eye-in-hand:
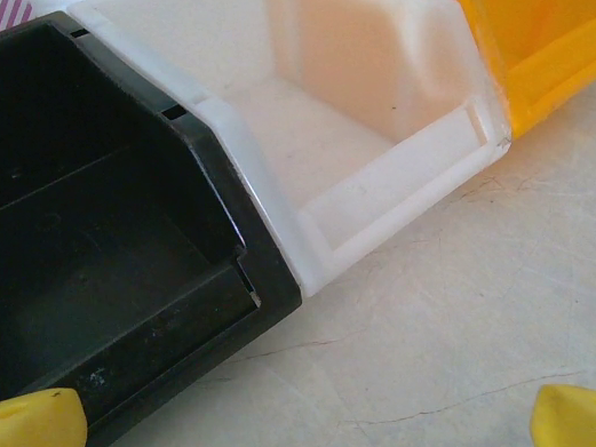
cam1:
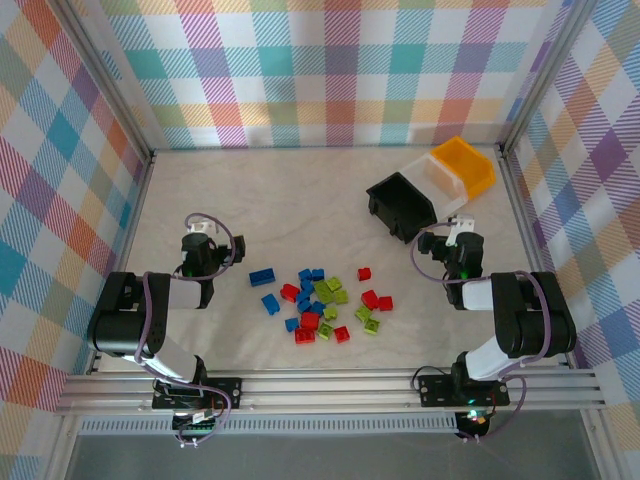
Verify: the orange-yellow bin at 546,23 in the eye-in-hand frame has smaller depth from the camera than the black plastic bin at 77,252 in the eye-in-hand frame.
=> No.
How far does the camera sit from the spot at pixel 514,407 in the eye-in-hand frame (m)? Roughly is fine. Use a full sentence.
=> The spot at pixel 514,407 in the eye-in-hand frame has a depth from the camera of 0.15 m.
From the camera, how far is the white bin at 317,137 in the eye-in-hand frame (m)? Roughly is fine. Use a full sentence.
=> The white bin at 317,137 in the eye-in-hand frame lies at roughly 0.26 m from the camera.
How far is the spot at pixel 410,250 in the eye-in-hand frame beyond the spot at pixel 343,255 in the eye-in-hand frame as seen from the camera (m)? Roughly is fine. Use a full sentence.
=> Measured from the camera, the spot at pixel 410,250 in the eye-in-hand frame sits behind the spot at pixel 343,255 in the eye-in-hand frame by 0.04 m.
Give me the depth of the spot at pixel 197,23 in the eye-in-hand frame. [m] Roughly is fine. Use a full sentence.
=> The scene depth at the spot at pixel 197,23 in the eye-in-hand frame is 0.26 m.
